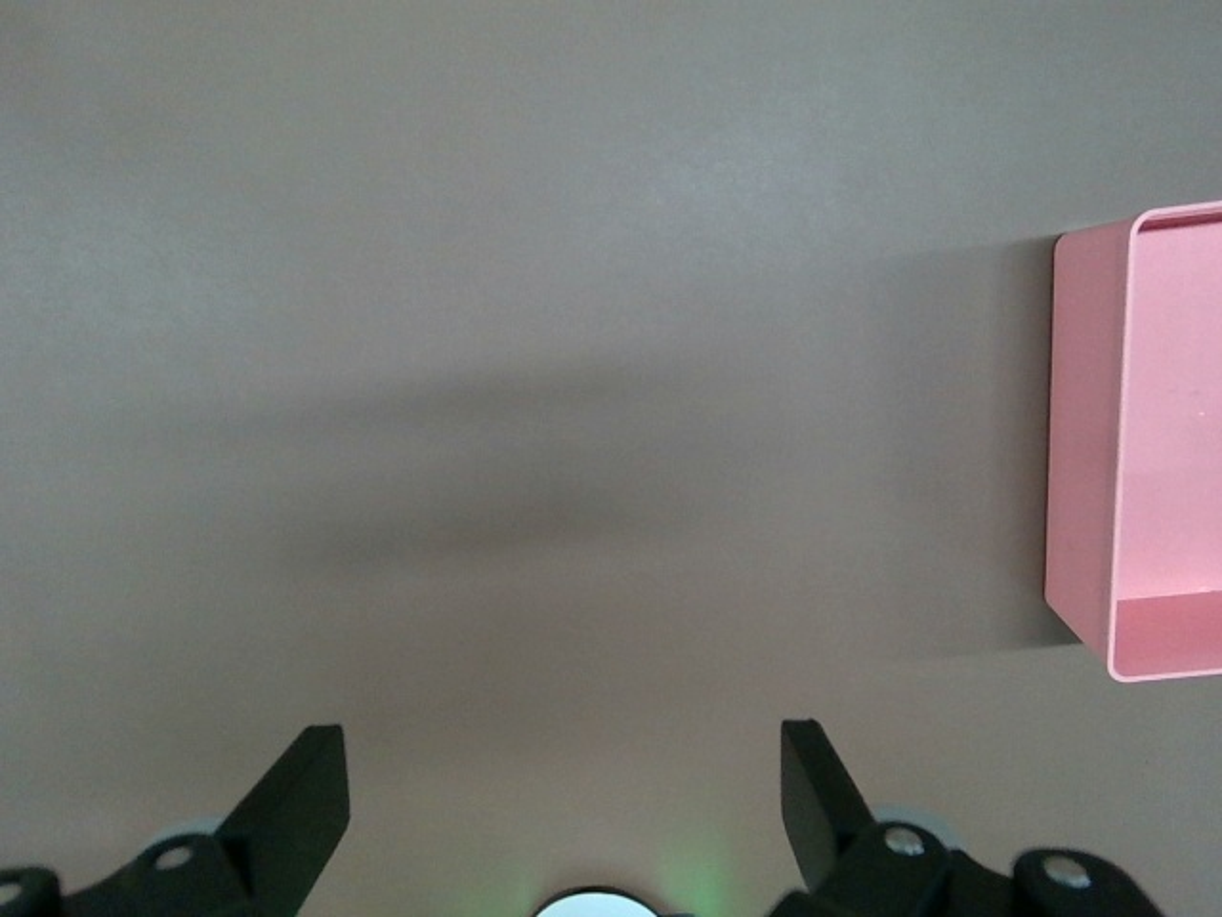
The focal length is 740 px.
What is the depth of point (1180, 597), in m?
0.597
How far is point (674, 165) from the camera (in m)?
0.528
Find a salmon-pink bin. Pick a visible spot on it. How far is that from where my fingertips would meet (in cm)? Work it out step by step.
Where the fingertips would meet: pixel (567, 730), depth: about 16.4 cm
Salmon-pink bin: pixel (1159, 564), depth: about 59.3 cm
Forward = object depth - fingertip depth = 59.3 - 16.4 = 42.9 cm
Right of the fingertips: about 45.2 cm
Down from the fingertips: about 2.4 cm
Distance = sqrt(forward^2 + right^2 + down^2) = sqrt(42.9^2 + 45.2^2 + 2.4^2) = 62.4 cm
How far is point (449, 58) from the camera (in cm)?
51.3
